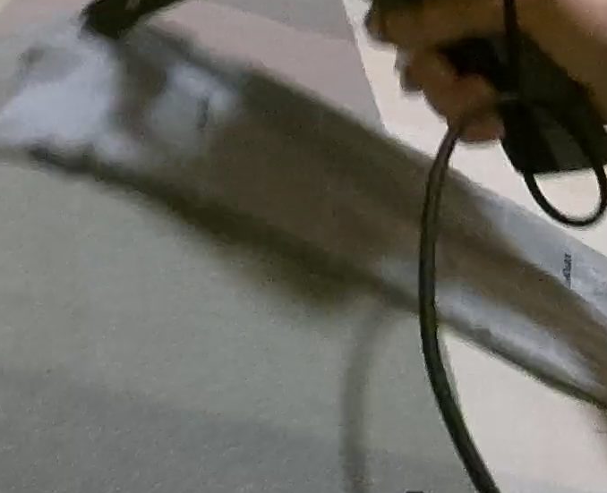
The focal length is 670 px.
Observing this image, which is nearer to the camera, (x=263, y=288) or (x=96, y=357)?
(x=96, y=357)

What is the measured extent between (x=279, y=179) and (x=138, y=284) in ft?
0.328

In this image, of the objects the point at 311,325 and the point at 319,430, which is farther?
the point at 311,325

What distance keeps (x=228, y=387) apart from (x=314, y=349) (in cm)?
3.7

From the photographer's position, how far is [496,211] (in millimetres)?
347

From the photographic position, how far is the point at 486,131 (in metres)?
0.263

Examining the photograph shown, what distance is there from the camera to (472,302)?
0.895ft

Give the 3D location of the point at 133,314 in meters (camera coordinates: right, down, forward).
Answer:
(-0.054, 0.021, 0.208)

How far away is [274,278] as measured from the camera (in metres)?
0.245

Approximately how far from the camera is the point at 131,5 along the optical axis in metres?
0.240

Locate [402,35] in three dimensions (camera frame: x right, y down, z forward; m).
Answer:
(0.039, -0.081, 0.247)

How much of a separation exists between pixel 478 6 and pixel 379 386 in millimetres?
139

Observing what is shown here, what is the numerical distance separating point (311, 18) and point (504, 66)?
0.296m

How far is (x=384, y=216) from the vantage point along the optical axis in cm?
30.1

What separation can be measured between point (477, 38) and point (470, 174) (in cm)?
14.4

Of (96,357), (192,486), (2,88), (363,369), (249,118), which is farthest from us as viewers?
(249,118)

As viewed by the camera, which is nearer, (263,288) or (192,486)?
(192,486)

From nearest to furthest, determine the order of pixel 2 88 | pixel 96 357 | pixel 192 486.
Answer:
1. pixel 192 486
2. pixel 96 357
3. pixel 2 88

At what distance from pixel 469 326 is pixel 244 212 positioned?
100 mm

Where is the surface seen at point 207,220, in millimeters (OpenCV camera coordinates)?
(-37, -10, 259)

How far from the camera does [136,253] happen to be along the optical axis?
0.232 metres

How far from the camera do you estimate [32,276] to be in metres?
0.207

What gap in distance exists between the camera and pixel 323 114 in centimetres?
36.5
